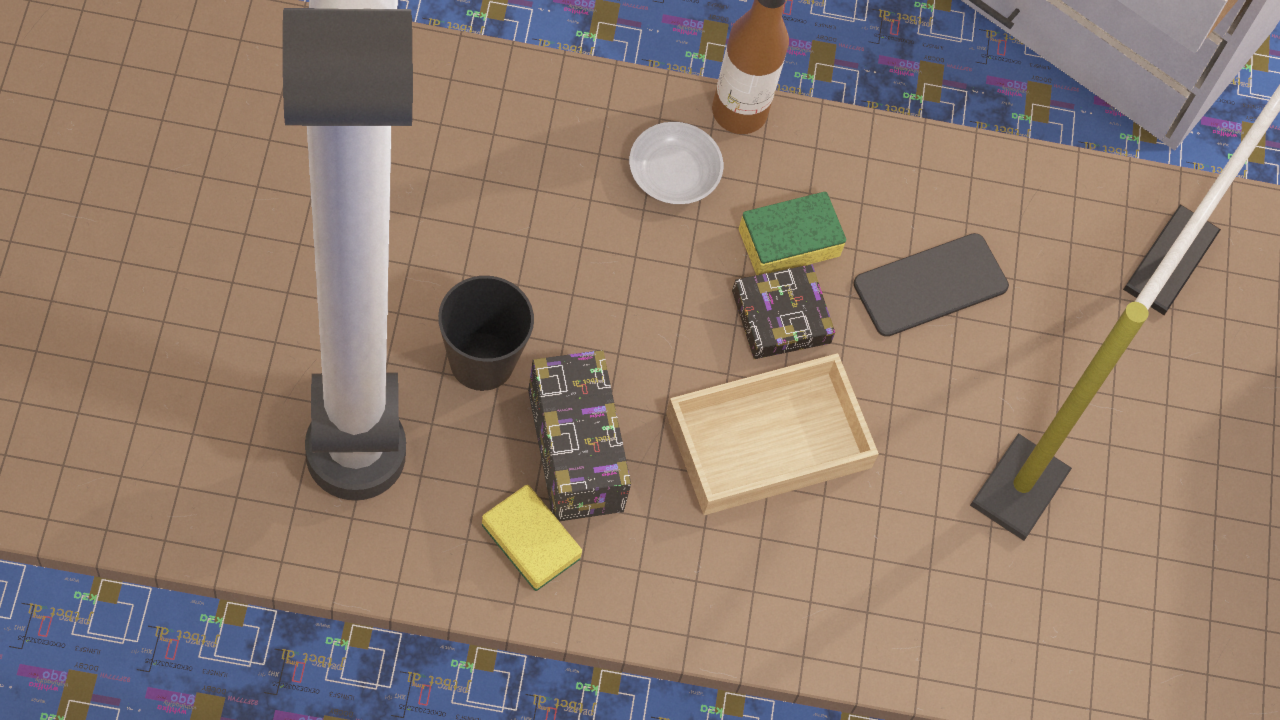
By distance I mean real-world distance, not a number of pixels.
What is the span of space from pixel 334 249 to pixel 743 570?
69.9 centimetres

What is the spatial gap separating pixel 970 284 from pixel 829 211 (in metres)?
0.164

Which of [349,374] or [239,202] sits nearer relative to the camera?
[349,374]

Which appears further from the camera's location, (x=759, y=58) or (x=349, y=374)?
(x=759, y=58)

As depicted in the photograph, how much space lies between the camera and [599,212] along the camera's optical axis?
2.404 meters

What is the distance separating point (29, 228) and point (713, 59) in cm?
144.2

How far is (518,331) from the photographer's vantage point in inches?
89.95

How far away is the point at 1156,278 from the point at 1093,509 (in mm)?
372

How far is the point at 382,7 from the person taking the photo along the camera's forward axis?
148.5 cm

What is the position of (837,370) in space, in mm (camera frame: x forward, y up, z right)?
(2318, -10, 196)

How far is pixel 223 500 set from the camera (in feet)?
7.313

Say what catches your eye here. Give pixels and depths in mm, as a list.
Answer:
- box (783, 311): 2347 mm
- tray (771, 433): 2314 mm

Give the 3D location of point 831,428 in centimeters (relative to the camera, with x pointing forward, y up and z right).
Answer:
(232.4, -6.8, 19.0)

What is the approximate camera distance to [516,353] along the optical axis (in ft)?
7.295

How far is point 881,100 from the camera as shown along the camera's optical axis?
3.537m

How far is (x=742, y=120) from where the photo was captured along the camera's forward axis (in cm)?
243.6

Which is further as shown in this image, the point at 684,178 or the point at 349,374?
the point at 684,178

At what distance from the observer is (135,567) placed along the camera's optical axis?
2192mm
